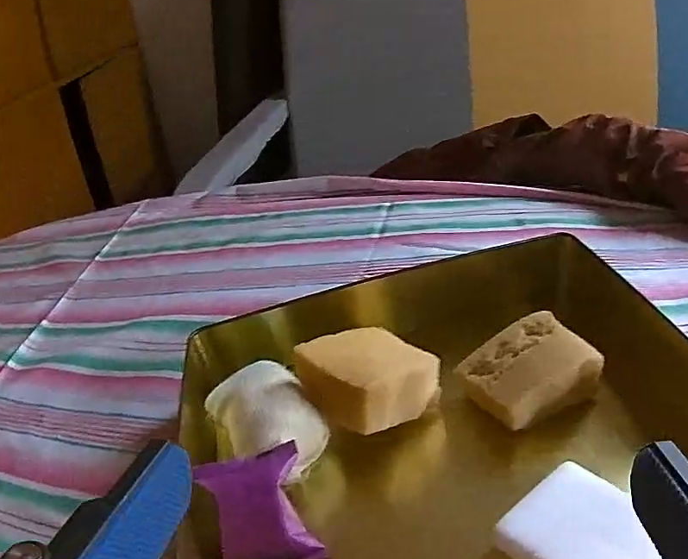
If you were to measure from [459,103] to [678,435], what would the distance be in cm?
84.6

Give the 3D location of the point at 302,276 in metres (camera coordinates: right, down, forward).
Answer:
(-0.037, -0.003, 0.465)

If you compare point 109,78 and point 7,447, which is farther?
point 109,78

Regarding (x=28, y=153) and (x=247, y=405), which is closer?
(x=247, y=405)

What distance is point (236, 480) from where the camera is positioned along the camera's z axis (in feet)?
0.796

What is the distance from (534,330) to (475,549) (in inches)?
5.39

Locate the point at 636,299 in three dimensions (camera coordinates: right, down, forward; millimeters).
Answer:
(175, 12, 284)

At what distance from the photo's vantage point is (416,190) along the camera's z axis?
0.564m

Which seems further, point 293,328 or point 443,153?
point 443,153

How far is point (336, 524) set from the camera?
26.0cm

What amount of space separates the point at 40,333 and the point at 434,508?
415 millimetres

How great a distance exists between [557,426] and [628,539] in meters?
0.098

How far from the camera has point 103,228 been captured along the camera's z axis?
0.642m

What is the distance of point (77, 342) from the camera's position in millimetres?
443

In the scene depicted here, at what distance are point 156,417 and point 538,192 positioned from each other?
410 mm

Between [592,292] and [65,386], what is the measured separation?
41.6 cm

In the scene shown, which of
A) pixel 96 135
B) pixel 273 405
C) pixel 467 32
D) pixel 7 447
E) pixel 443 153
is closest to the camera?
pixel 273 405

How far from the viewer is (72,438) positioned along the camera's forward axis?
34.3 centimetres

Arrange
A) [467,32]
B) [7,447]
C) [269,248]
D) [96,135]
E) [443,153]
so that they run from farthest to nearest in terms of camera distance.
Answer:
[96,135]
[467,32]
[443,153]
[269,248]
[7,447]

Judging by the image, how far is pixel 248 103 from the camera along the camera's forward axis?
3.773 feet

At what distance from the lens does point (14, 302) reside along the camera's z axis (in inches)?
20.90

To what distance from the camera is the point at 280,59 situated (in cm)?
112.0

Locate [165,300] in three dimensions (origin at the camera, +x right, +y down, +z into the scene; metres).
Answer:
(-0.167, 0.019, 0.474)
